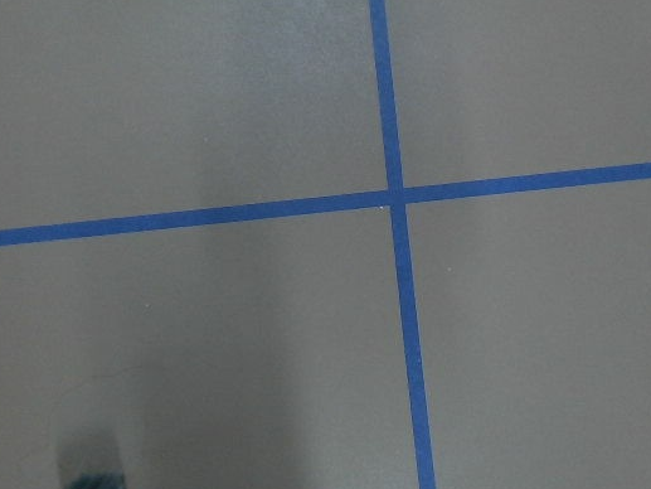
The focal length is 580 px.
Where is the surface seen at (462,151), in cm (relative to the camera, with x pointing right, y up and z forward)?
(8.5, 5.8, 36.1)

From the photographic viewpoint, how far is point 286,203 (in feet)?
1.192

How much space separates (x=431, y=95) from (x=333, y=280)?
0.430 feet

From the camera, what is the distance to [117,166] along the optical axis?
370 millimetres

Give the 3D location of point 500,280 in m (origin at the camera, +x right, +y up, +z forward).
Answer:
(0.108, -0.022, 0.354)

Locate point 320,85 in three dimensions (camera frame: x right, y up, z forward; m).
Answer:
(-0.003, 0.100, 0.369)

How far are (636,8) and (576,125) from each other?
3.35 inches

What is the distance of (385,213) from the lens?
36.1 cm

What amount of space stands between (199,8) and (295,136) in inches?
4.03

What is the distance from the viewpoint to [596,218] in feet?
1.164

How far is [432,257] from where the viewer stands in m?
0.357

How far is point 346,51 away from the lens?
370 mm

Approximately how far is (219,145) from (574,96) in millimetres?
224

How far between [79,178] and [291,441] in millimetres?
209

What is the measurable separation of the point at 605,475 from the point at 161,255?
11.89 inches

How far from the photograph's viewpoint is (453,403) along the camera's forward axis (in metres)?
0.349

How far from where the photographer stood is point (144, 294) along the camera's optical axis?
0.363 metres

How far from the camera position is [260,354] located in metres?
0.357
